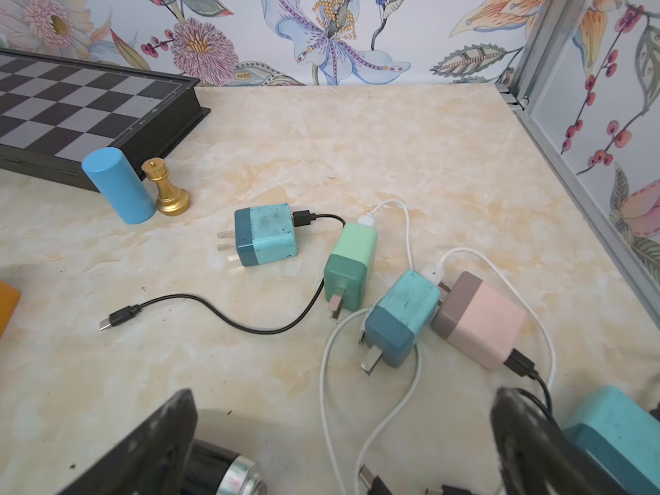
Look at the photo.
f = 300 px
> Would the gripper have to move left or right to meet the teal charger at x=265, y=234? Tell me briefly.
The teal charger at x=265, y=234? left.
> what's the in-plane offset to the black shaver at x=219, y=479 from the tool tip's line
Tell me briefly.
57 mm left and 65 mm down, roughly.
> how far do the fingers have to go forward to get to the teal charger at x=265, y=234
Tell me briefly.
Still 147 mm.
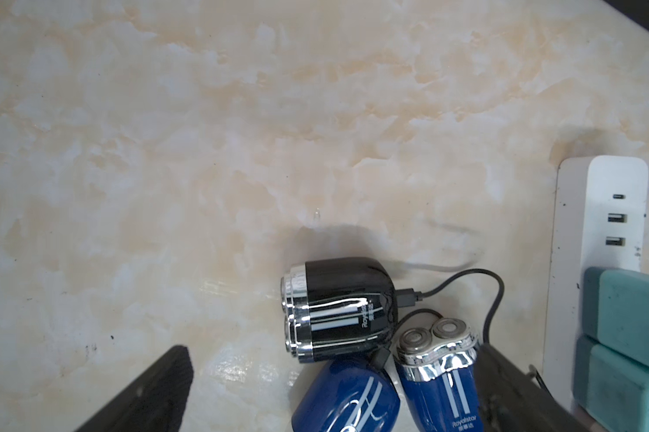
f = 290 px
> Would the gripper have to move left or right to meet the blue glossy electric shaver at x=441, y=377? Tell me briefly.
The blue glossy electric shaver at x=441, y=377? right.
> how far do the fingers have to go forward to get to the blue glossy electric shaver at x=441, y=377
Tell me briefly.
Still 46 mm.
